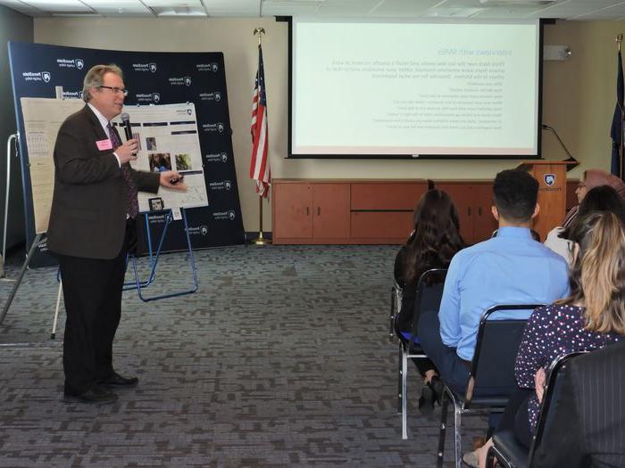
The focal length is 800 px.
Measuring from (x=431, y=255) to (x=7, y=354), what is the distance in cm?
285

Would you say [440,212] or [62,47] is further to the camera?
[62,47]

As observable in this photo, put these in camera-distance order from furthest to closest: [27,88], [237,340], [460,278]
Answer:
[27,88] → [237,340] → [460,278]

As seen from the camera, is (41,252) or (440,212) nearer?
(440,212)

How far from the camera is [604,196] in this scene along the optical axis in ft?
12.4

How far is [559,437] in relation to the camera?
1.90 m

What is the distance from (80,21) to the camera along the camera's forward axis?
995 centimetres

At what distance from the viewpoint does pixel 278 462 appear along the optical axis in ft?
10.8

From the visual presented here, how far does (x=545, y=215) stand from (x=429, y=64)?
3.44 meters

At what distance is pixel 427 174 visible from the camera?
34.3 ft

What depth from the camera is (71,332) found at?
3914 millimetres

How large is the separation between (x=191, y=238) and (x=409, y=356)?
6.30 meters

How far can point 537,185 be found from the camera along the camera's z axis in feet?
9.29

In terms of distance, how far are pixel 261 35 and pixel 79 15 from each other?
224cm

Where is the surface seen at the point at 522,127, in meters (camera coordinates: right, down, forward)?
(2.70, -1.37, 10.23)

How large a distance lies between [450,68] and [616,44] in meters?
2.32

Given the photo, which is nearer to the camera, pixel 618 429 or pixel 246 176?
pixel 618 429

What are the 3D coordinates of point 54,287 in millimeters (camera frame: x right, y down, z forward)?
(-2330, 484, 7195)

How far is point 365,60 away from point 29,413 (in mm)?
7193

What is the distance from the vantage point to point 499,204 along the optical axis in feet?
9.20

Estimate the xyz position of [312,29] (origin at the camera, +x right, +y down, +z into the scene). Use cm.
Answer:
(-1, -256, 995)

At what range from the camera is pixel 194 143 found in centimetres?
841

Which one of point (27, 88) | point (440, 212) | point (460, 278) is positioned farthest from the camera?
point (27, 88)
